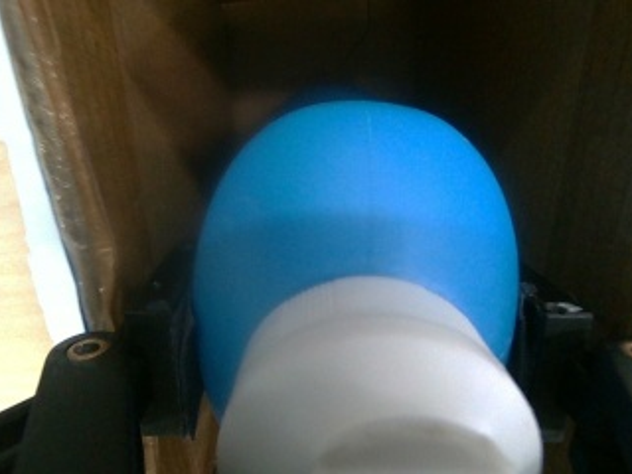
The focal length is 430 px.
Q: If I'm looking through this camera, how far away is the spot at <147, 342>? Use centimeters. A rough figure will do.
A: approximately 7 cm
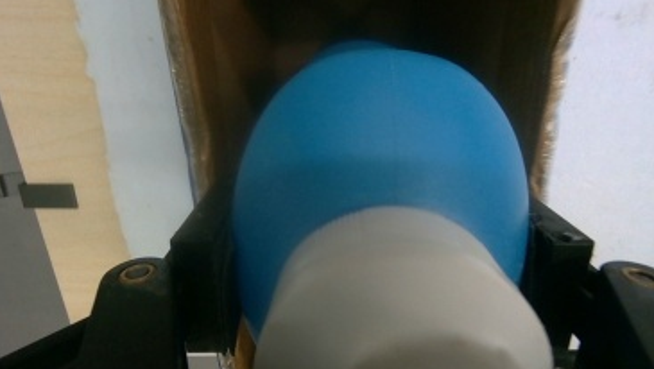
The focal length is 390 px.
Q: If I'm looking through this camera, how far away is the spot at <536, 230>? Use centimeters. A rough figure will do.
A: approximately 8 cm
